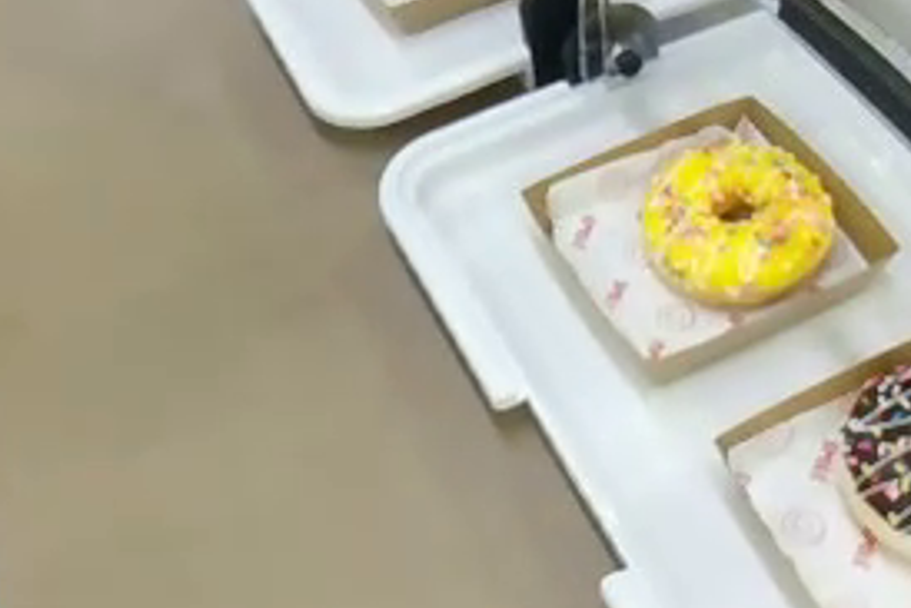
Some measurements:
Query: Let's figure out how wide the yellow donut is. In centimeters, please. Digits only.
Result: 9.3
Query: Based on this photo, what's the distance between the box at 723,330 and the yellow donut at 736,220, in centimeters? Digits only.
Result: 6.4
